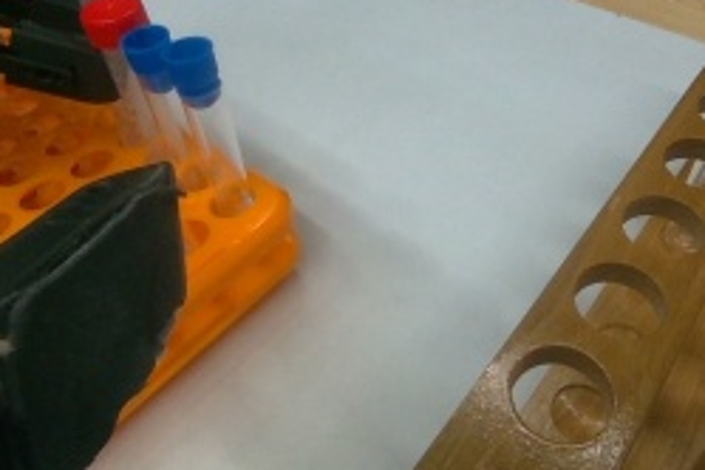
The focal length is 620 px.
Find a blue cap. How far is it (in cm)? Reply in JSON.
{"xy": [191, 60], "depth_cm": 19.0}
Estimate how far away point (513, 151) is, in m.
0.32
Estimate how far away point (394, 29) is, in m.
0.42
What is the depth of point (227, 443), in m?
0.22
